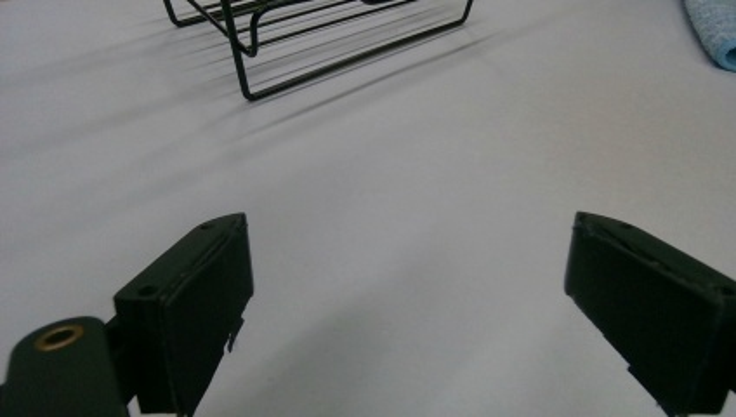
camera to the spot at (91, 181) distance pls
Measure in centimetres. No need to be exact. 18 cm
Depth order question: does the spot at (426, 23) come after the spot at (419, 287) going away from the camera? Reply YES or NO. YES
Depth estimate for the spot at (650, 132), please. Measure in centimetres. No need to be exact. 24 cm
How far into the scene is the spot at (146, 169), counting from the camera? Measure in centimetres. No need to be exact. 19 cm
